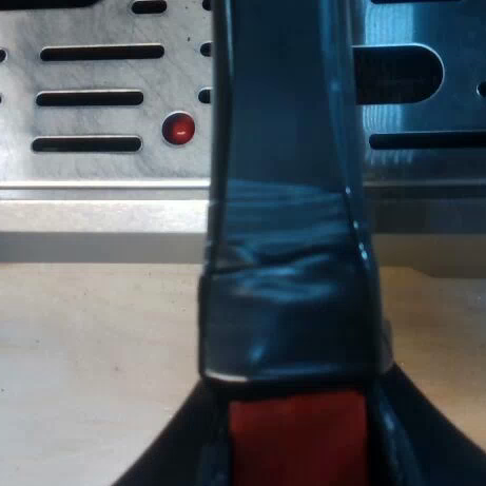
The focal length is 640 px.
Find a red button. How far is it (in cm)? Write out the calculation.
Location: (178, 128)
Endpoints: (162, 128), (195, 128)
Apparent size = 195 - 162 = 33 px
True size ~ 1.1 cm
Distance = focal length * true size / apparent size = 640 * 1.1 / 33 = 21.3 cm
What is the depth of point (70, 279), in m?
0.263
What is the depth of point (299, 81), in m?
0.095
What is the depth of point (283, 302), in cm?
8.8
